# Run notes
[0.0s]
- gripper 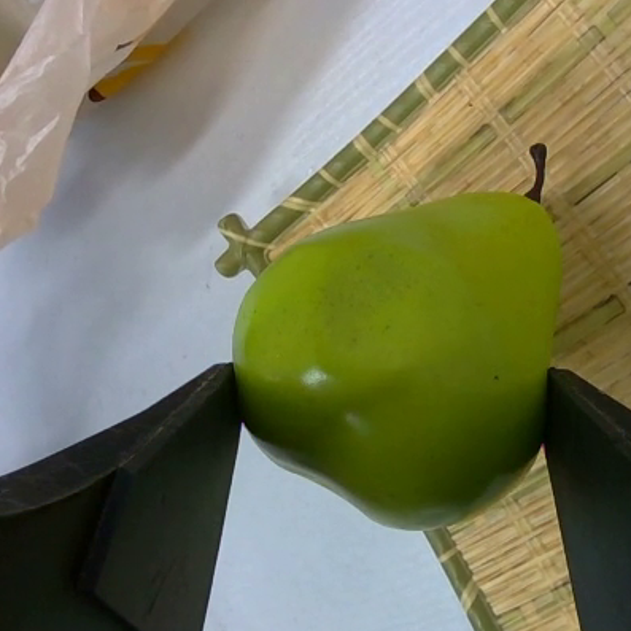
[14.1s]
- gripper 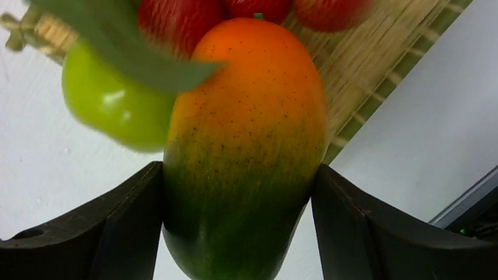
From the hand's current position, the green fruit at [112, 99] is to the left.
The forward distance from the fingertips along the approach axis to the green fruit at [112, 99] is 1.3 in.
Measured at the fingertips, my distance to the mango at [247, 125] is 1.7 in.
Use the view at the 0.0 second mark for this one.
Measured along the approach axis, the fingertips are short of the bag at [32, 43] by 4.3 in.
